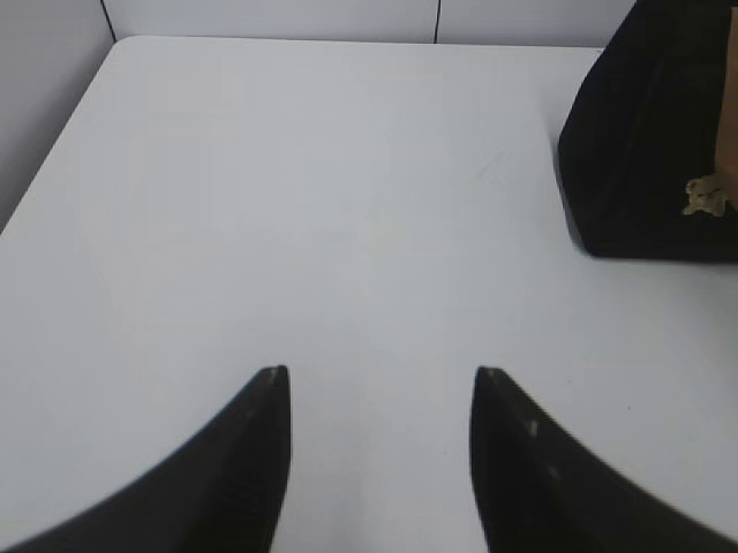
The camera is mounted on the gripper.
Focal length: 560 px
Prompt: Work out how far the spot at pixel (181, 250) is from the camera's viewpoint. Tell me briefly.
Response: Along the camera's viewing axis, the spot at pixel (181, 250) is 409 millimeters out.

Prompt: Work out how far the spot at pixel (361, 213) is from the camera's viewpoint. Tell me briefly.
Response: Along the camera's viewing axis, the spot at pixel (361, 213) is 444 millimeters out.

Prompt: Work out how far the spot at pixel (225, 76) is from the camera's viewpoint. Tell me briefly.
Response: Along the camera's viewing axis, the spot at pixel (225, 76) is 573 millimeters out.

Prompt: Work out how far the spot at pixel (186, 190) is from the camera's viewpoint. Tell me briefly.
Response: Along the camera's viewing axis, the spot at pixel (186, 190) is 453 millimeters out.

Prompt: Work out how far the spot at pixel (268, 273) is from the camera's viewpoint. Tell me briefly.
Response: Along the camera's viewing axis, the spot at pixel (268, 273) is 397 millimeters out.

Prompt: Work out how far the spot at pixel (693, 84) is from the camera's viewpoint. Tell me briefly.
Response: Along the camera's viewing axis, the spot at pixel (693, 84) is 337 millimeters out.

